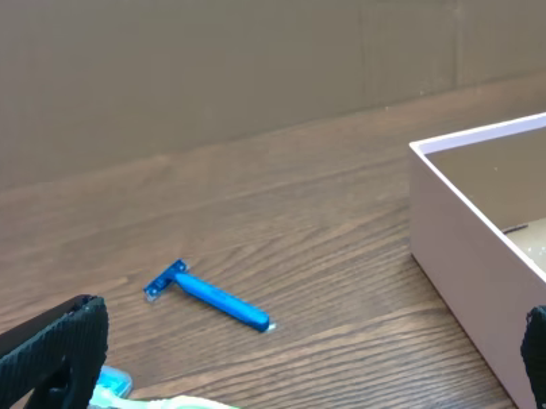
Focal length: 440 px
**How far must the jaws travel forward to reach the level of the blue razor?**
about 188mm

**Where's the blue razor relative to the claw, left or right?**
left

